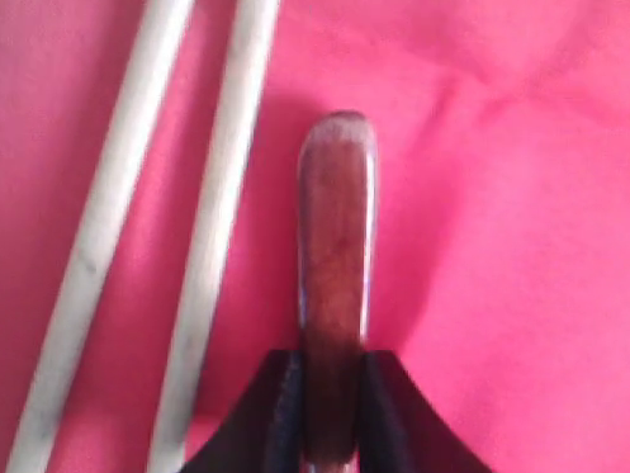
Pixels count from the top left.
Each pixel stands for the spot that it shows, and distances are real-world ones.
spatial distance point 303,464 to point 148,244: 5.2 centimetres
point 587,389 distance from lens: 13.7 centimetres
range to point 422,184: 12.2 centimetres
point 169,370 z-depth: 12.3 centimetres
